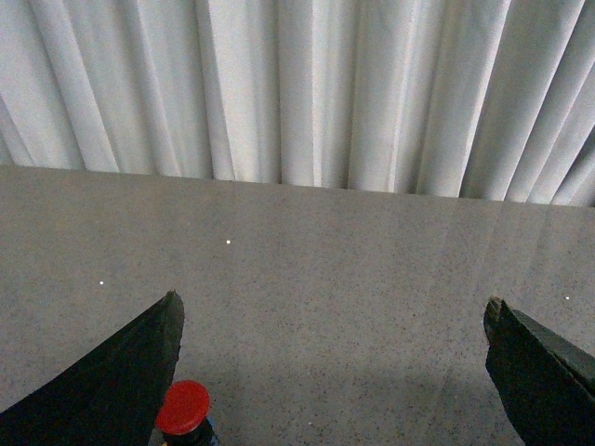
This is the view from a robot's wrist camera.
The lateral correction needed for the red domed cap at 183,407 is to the left.
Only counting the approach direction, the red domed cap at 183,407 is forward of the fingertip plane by 6.7 cm.
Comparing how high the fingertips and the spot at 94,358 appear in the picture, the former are higher.
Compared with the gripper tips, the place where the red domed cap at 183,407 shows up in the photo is lower.
